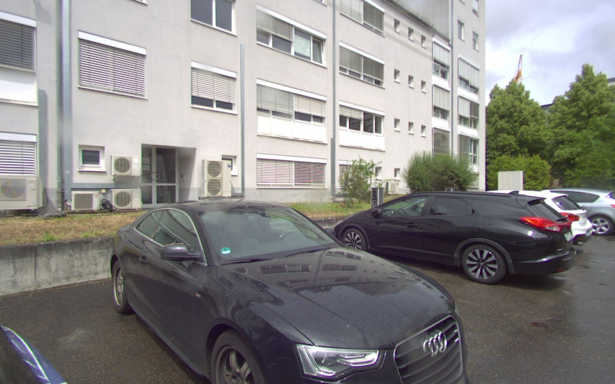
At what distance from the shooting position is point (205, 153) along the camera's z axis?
483 inches

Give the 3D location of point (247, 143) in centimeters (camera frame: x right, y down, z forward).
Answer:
(-245, -192, 1357)

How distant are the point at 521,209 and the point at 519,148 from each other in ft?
121

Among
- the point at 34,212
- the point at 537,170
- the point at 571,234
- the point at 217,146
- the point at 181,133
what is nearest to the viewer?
the point at 571,234

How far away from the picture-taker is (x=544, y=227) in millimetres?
5020

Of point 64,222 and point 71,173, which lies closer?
point 64,222

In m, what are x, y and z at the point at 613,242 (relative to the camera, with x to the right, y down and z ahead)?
(8.40, 1.34, 9.43)

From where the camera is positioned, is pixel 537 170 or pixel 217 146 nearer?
pixel 217 146

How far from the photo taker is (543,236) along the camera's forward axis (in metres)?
5.00

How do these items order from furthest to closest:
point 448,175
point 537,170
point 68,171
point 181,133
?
point 537,170 → point 448,175 → point 181,133 → point 68,171

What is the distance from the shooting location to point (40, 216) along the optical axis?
27.6 feet

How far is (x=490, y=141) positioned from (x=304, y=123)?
99.3 ft

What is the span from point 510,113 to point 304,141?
32.5 metres

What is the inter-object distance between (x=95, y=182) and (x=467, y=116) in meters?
28.0

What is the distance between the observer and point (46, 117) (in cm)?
904

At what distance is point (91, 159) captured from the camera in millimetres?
9999

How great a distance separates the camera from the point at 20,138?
868 cm

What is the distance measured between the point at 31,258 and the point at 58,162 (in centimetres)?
567

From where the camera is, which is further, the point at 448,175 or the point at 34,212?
the point at 448,175

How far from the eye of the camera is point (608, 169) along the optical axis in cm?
2099

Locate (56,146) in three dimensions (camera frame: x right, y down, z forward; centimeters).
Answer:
(-709, -124, 921)

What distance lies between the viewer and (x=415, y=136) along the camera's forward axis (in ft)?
75.0

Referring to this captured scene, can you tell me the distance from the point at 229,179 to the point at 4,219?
21.0ft
